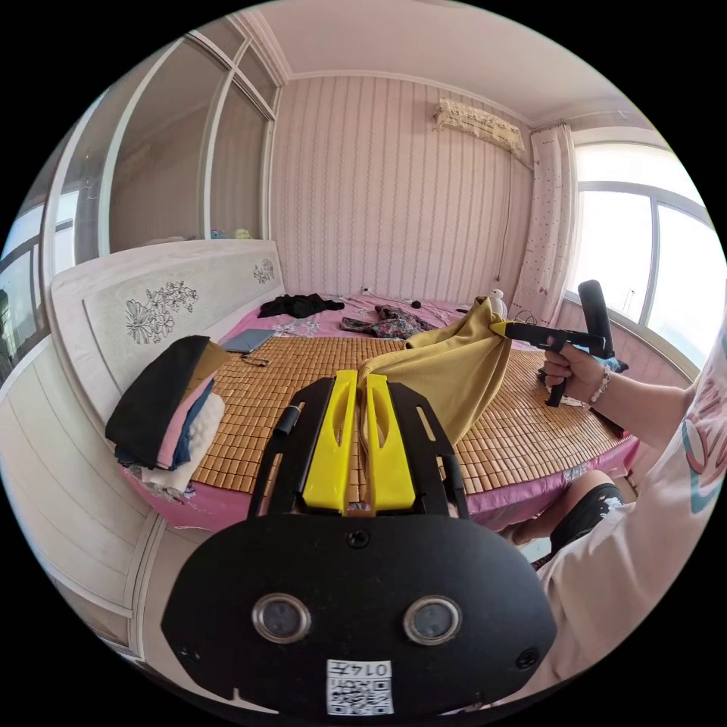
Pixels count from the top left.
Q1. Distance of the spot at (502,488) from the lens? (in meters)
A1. 0.403 m or so.

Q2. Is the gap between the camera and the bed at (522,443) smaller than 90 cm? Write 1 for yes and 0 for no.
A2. 1

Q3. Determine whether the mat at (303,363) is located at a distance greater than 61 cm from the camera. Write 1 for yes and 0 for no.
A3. 1

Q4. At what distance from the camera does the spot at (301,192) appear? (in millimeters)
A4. It's roughly 1486 mm from the lens.

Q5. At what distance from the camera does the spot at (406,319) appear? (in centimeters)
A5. Its depth is about 116.4 cm.

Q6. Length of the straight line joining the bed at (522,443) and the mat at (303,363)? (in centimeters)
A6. I'd say 81.8 cm.

